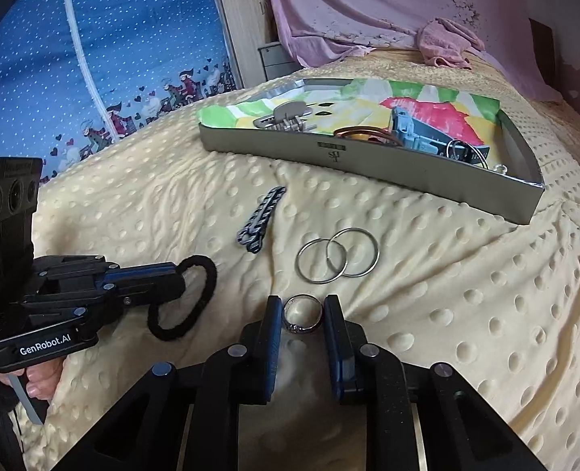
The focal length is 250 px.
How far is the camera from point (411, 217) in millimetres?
139

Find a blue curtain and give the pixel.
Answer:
[74,68]

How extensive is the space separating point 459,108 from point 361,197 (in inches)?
10.36

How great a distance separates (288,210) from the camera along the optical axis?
0.17 meters

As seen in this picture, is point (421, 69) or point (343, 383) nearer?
point (343, 383)

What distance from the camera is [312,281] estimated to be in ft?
0.41

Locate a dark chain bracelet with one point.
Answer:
(262,217)

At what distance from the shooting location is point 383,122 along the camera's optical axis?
0.873 ft

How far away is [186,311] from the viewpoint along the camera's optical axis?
0.13m

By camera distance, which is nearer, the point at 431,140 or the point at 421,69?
the point at 431,140

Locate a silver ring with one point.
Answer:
(302,313)

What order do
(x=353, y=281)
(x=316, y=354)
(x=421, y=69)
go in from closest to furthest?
(x=316, y=354) → (x=353, y=281) → (x=421, y=69)

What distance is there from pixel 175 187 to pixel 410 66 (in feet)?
2.76

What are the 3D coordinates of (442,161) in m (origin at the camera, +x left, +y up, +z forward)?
(-0.098, 0.048, 0.133)

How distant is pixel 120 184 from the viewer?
9.61 inches

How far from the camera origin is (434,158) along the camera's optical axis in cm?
13.5

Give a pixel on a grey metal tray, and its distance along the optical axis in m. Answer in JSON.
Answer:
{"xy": [377, 161], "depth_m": 0.164}

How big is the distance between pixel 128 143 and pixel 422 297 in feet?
1.40

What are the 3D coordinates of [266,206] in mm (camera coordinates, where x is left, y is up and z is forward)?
(17, 21, 176)

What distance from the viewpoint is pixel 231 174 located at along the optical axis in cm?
20.6

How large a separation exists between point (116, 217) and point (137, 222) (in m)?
0.04
